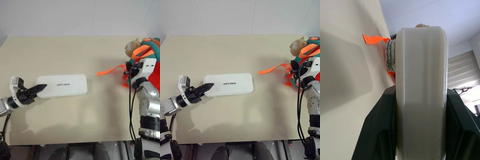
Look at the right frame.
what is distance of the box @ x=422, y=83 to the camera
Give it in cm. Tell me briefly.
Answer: Close to 6.7 centimeters.
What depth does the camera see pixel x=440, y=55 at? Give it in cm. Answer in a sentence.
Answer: It's 6.7 centimeters away.
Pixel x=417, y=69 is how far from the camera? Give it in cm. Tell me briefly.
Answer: About 6.8 centimeters.
